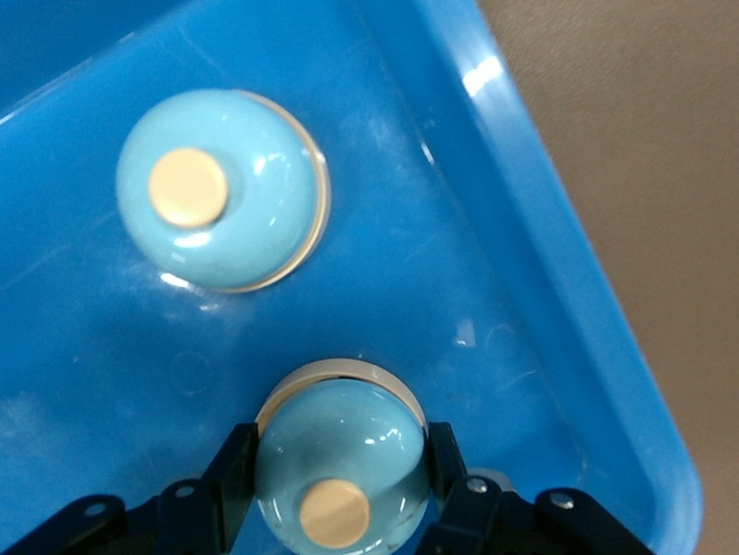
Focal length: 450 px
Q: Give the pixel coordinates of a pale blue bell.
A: (x=337, y=463)
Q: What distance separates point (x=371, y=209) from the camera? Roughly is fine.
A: about 0.16 m
